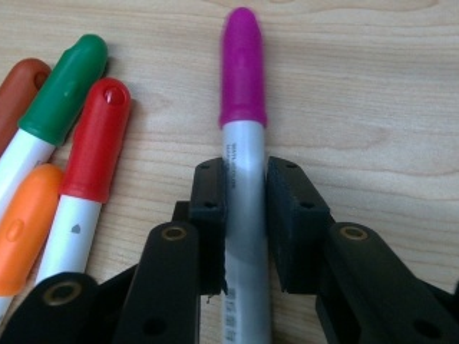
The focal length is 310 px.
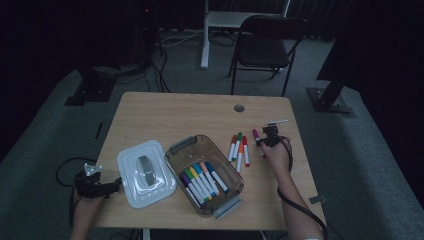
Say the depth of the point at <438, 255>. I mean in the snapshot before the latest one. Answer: 0.104 metres
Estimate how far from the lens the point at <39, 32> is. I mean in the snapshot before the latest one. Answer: 0.142 metres
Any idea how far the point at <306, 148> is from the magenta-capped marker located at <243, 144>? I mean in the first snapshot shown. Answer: 0.034 metres
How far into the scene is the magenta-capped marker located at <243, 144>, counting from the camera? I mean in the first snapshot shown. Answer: 0.092 metres
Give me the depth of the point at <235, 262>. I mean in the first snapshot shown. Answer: 0.086 metres
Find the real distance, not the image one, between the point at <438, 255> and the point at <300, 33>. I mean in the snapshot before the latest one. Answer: 0.095 metres
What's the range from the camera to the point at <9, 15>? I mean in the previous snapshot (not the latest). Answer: 0.147 metres
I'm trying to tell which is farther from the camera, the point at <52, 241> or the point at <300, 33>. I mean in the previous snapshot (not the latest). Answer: The point at <300, 33>
